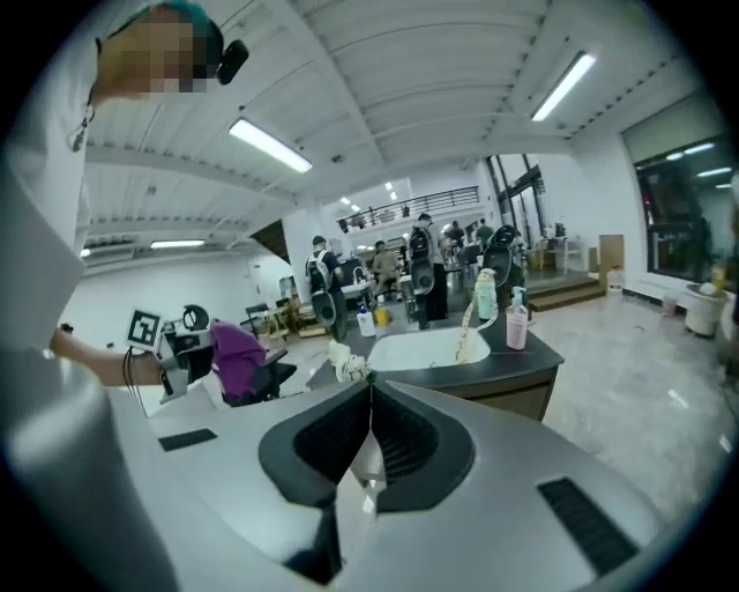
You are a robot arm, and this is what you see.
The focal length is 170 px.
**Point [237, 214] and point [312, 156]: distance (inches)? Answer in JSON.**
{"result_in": 87.8}

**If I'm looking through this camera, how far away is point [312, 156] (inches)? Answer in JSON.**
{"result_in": 82.7}

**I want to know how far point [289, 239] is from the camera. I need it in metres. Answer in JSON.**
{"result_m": 3.616}

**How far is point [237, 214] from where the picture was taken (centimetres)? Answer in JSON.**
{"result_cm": 302.1}

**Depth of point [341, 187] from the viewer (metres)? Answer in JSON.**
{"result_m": 2.898}

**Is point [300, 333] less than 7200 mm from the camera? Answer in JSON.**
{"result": true}

